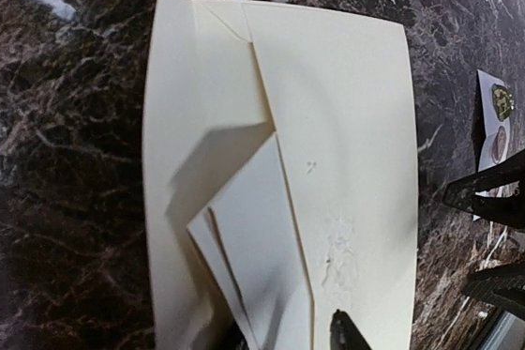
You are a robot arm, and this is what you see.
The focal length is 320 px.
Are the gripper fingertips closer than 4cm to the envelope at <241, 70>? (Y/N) N
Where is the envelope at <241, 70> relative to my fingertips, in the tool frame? left: 1.7cm, up: 7.1cm, forward: 4.1cm
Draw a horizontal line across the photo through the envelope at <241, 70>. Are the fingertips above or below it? below
